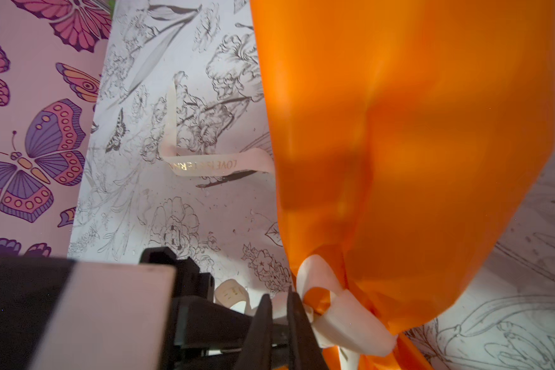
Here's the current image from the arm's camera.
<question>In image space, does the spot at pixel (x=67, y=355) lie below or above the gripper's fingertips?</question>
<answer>Below.</answer>
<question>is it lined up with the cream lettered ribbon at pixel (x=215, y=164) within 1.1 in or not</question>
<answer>No.</answer>
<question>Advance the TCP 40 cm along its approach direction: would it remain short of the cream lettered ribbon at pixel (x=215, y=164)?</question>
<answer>No.</answer>
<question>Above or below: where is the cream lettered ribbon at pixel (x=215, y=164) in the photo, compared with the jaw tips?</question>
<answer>Above.</answer>
